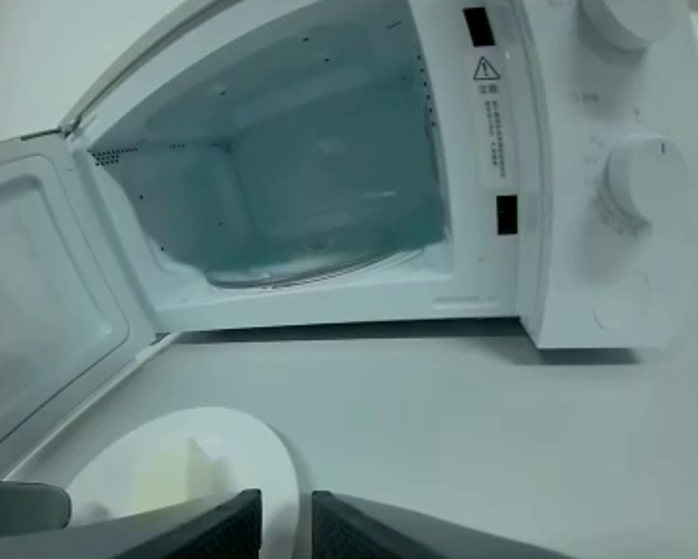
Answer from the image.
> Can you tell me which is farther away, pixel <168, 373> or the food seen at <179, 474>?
pixel <168, 373>
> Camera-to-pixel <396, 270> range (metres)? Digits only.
0.22
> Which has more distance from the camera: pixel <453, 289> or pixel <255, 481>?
pixel <453, 289>
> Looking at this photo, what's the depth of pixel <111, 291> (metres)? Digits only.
0.22
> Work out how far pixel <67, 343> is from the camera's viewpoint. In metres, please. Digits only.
0.17
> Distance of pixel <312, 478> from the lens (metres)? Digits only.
0.12
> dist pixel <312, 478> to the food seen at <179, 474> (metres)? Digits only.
0.07
